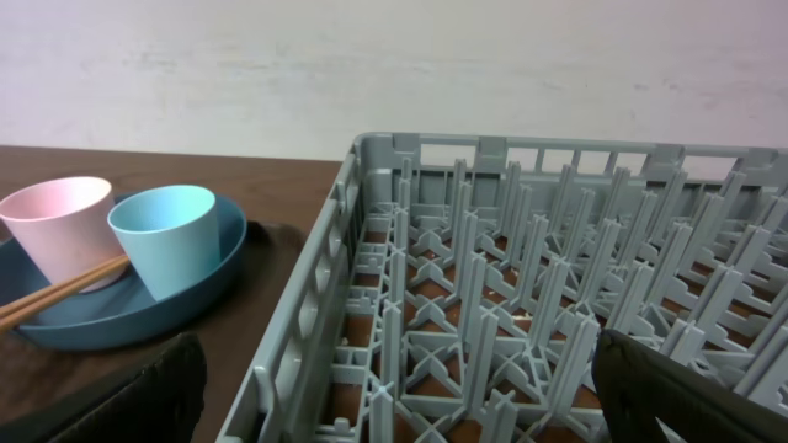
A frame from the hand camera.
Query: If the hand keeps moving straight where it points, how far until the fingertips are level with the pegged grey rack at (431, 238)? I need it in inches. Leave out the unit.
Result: 11.4
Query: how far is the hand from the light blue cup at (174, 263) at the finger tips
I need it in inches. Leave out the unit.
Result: 10.3
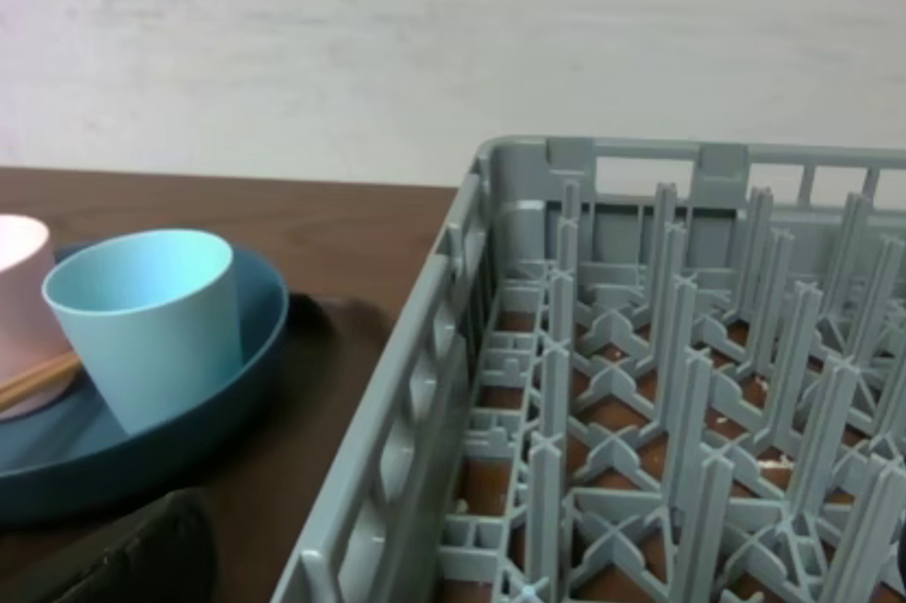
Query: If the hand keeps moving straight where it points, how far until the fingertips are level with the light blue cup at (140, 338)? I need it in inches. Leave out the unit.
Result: 7.1
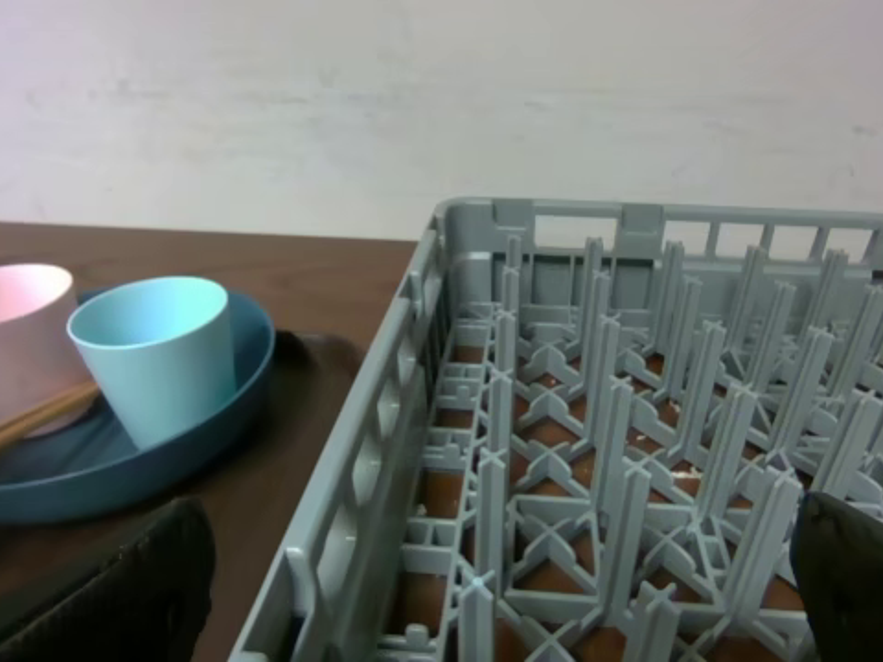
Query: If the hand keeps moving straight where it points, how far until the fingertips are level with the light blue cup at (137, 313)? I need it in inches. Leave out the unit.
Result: 9.1
